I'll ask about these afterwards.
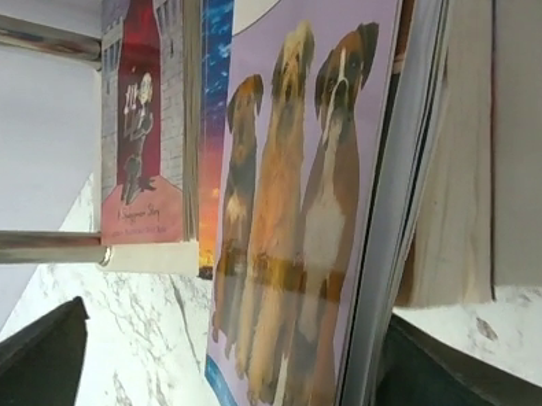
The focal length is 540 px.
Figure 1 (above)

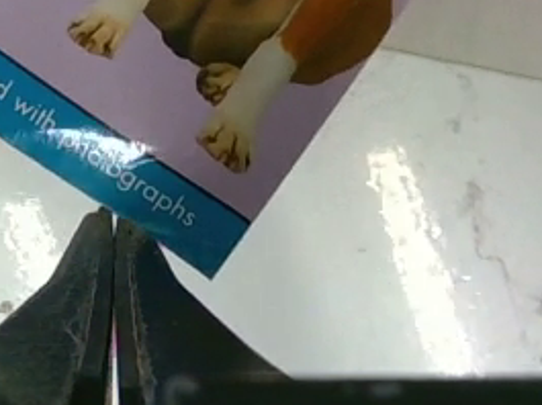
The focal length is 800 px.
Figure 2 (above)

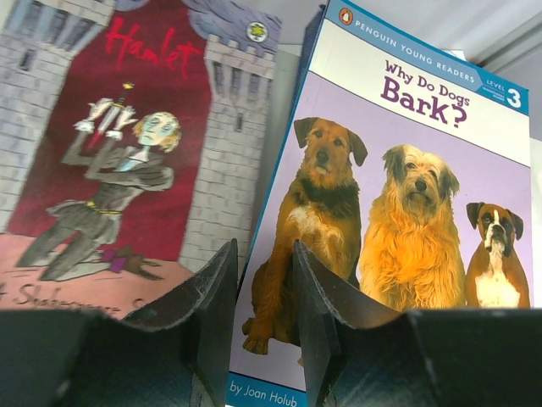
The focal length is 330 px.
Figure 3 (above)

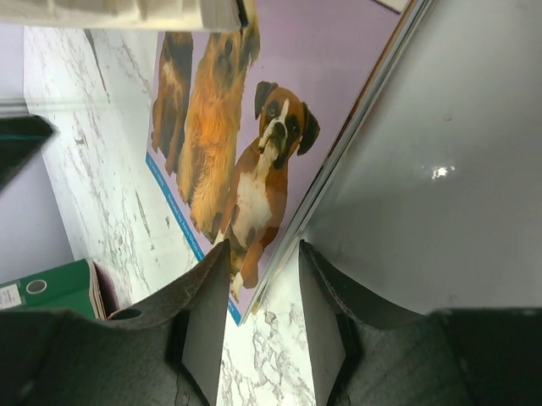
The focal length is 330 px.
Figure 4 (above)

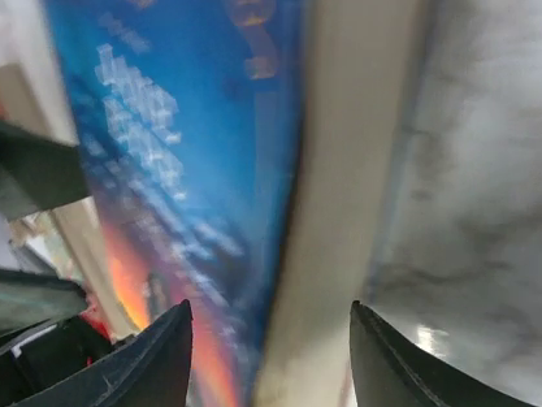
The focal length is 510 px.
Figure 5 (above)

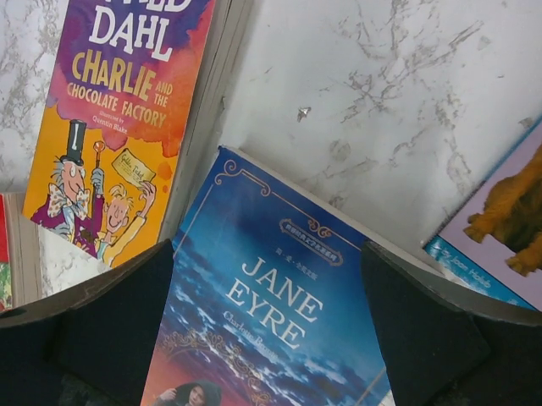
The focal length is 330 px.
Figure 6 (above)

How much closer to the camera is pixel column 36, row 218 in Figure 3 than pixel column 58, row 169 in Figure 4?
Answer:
50.1 centimetres
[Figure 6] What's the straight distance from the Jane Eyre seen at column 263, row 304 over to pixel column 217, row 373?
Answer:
5.5 centimetres
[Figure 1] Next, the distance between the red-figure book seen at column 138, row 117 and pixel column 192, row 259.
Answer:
11.6 centimetres
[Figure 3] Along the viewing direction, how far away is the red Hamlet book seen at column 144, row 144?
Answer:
15.8 centimetres
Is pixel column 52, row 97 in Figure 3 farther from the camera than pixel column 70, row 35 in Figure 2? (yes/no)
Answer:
Yes
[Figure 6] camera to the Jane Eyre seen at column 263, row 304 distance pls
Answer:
18.8 centimetres
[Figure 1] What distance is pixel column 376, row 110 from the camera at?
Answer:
14.3 centimetres
